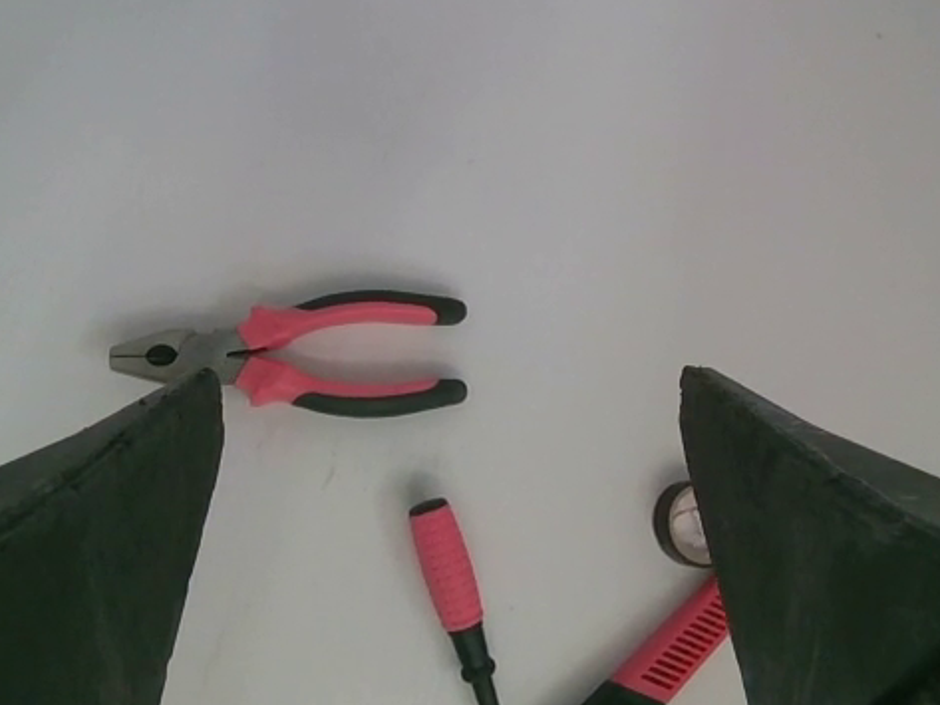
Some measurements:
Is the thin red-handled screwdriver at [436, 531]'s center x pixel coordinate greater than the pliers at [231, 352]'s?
yes
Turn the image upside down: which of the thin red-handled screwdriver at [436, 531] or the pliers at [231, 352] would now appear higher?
the thin red-handled screwdriver
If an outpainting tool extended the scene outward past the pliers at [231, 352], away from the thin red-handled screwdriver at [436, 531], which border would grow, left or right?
left
